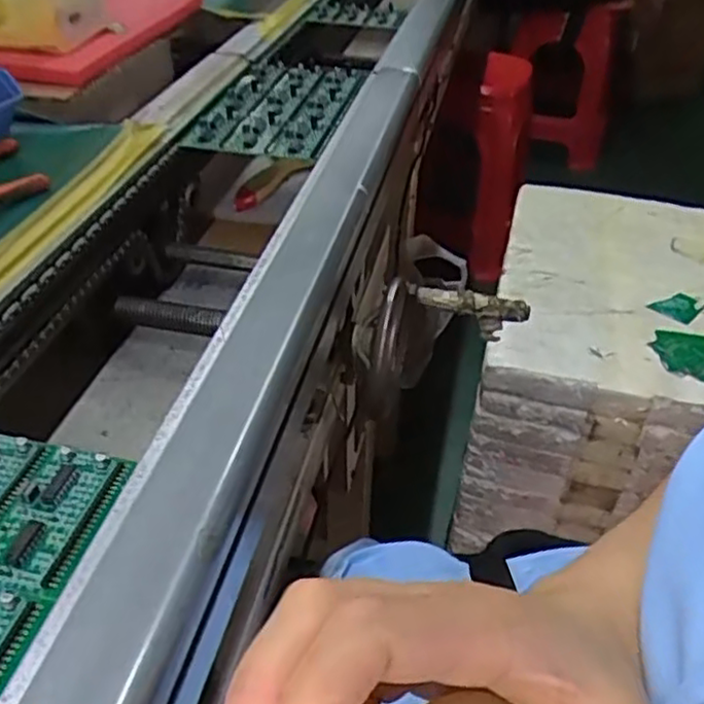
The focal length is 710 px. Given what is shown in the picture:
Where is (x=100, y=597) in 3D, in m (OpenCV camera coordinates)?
(-0.089, 0.087, 0.251)

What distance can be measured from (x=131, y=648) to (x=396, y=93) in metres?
0.57

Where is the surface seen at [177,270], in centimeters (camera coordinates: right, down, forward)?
(-14.8, -6.9, 60.3)

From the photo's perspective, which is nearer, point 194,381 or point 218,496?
point 218,496

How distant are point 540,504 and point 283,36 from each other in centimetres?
65.5

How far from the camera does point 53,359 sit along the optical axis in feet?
1.65

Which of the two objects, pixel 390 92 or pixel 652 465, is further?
pixel 652 465

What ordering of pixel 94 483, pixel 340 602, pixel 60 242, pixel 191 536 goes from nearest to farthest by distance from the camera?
1. pixel 340 602
2. pixel 191 536
3. pixel 94 483
4. pixel 60 242

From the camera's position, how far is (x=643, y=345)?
2.612 feet

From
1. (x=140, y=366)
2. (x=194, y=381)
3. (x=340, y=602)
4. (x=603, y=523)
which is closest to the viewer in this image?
(x=340, y=602)

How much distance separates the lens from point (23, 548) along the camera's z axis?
278mm

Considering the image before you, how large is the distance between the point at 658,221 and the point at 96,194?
0.82 meters

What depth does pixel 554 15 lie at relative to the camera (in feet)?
7.84

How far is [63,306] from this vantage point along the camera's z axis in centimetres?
45.1

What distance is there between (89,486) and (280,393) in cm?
9.6

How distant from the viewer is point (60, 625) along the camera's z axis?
244 mm

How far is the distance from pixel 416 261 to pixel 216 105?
41.2cm

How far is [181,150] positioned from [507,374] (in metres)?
0.40

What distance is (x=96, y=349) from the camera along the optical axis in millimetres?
523

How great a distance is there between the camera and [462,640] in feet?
0.58

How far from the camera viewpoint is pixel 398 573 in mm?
446

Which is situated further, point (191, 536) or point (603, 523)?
point (603, 523)

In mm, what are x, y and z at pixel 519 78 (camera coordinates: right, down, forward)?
(416, -680, 1770)
